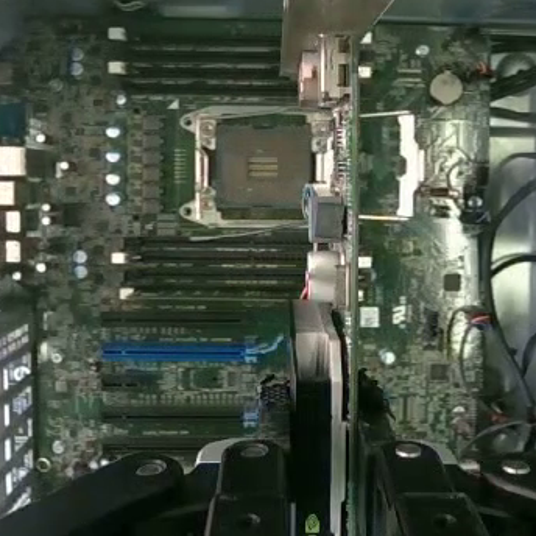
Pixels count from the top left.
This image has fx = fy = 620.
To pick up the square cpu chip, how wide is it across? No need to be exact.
6 cm, roughly.
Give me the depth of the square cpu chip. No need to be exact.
The depth is 38 cm.
